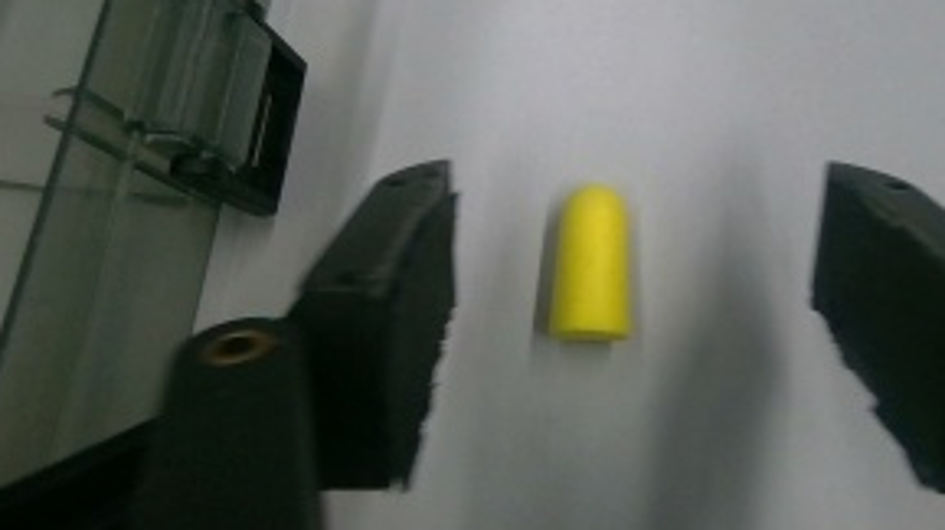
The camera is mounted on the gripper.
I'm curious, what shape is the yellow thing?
It's like a short cylinder with one rounded end and one flat end.
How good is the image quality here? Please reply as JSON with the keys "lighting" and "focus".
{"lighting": "dim", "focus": "soft and slightly blurry"}
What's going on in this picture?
A small yellow object with a rounded end lies on a pale grey surface between two dark gripper fingers, with a clear panel and a black fitting off to the left.
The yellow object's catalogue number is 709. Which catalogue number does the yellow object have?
The yellow object's catalogue number is 709.
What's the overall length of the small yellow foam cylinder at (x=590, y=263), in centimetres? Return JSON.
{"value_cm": 2.3}
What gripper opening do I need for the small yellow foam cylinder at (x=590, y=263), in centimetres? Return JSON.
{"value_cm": 1.2}
